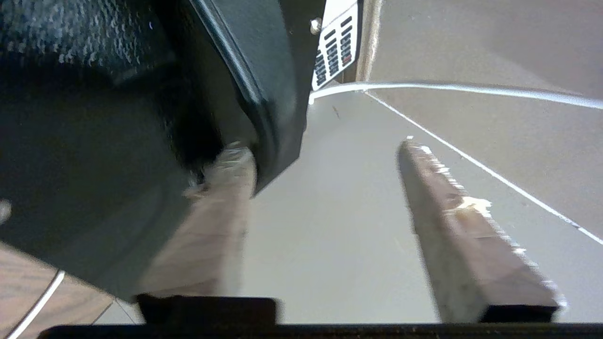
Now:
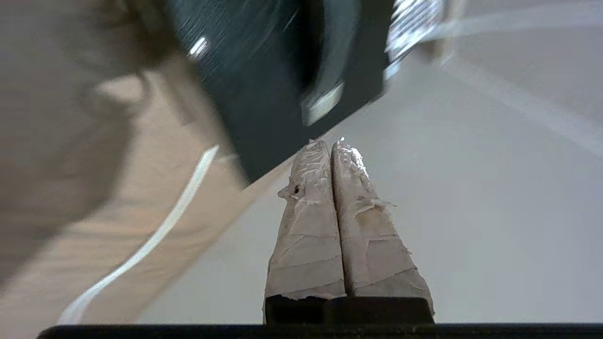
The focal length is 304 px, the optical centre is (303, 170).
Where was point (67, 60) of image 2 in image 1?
out of view
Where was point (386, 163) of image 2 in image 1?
[309, 192]
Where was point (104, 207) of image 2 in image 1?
out of view
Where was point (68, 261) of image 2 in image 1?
out of view
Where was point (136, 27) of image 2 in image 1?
out of view
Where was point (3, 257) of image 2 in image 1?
out of view
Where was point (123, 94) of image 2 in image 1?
out of view
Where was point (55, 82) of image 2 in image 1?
out of view
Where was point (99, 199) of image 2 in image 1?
out of view
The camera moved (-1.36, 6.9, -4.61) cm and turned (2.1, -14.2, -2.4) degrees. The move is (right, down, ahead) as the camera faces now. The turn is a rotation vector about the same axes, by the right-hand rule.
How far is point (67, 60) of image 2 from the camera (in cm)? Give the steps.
Same point in image 1: out of view, so can't triangulate
Depth ≈ 24.5 cm
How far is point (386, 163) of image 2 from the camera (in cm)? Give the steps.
Same point in image 1: (309, 192)
Lens distortion: small
With the camera's turn undone = (309, 192) rotated by (-2.1, 14.2, 2.4) degrees = (385, 206)
Disparity in y = 206 - 163 = 43 px
Pixels from centre = 206 - 170 = 36 px
Depth = (focal length · move down - pixels from centre · move ahead) / disparity = (304 · 6.9 - 36 · (-4.61)) / 43 = (2097.6 - (-165.96)) / 43 = 2263.56 / 43 = 52.6 cm
